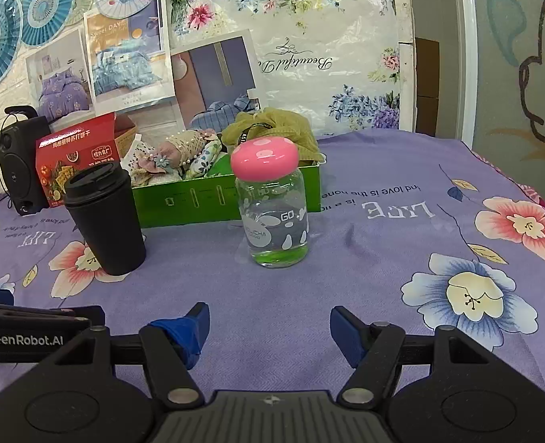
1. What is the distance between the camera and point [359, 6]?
0.473 m
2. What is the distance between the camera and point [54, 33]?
0.462 m
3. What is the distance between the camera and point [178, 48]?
0.508 m
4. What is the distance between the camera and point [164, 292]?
0.289 m
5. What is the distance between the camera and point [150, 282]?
0.306 m
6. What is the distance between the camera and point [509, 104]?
0.556 m
